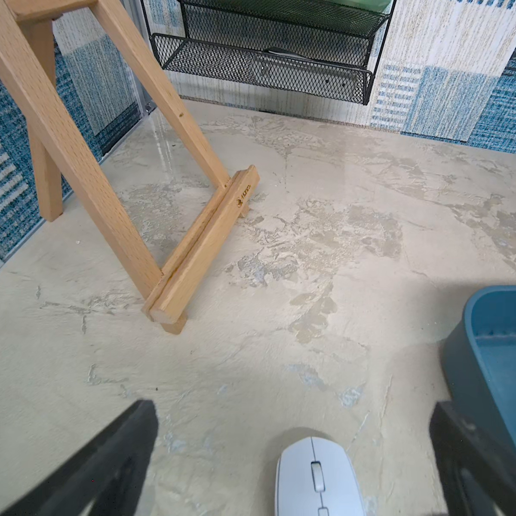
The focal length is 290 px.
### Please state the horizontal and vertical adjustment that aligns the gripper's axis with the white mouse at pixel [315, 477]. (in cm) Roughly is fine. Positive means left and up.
(-1, -12)

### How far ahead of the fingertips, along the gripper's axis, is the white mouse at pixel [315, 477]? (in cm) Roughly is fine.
4

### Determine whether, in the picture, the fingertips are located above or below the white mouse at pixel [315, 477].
above

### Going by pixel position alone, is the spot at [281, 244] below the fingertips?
no

